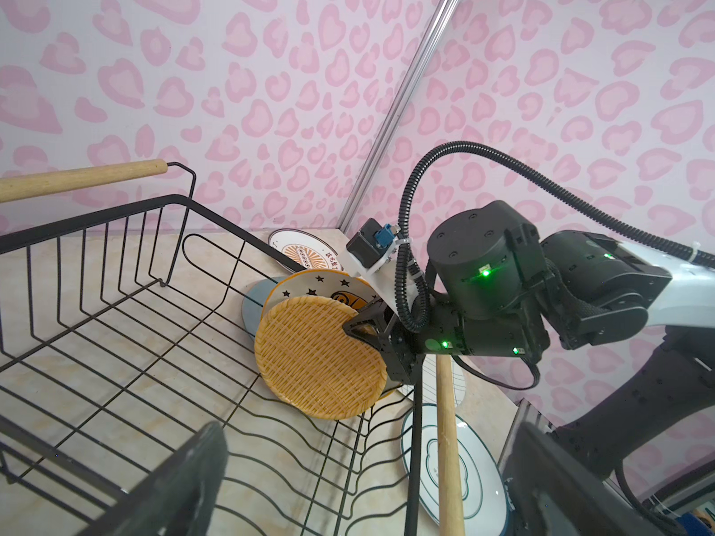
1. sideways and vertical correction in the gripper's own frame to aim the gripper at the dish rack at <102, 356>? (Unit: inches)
13.0 inches left and 6.9 inches down.
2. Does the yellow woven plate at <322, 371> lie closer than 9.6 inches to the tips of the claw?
No.
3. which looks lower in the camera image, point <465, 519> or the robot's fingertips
Point <465, 519>.
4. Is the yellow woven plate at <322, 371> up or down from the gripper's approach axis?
Down.
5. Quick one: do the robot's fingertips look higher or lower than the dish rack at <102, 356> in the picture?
Lower.
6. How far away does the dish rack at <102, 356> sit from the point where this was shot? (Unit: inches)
14.9 inches.
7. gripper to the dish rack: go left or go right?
Left.
